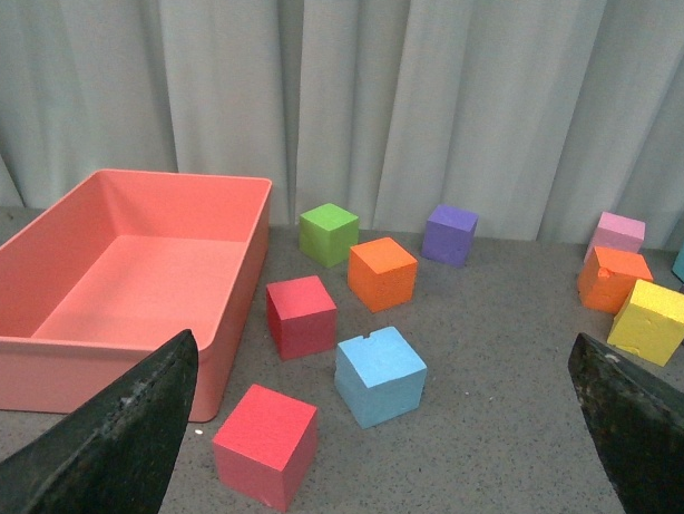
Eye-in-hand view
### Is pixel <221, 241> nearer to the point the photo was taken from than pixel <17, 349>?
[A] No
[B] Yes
A

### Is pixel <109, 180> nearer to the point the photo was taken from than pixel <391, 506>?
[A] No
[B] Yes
A

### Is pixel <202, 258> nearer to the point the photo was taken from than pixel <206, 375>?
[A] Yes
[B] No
B

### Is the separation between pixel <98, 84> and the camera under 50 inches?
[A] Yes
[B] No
A

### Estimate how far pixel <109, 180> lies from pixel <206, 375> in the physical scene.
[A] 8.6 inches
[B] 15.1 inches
B

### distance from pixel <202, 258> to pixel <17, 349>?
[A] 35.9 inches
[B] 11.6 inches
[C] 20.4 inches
B

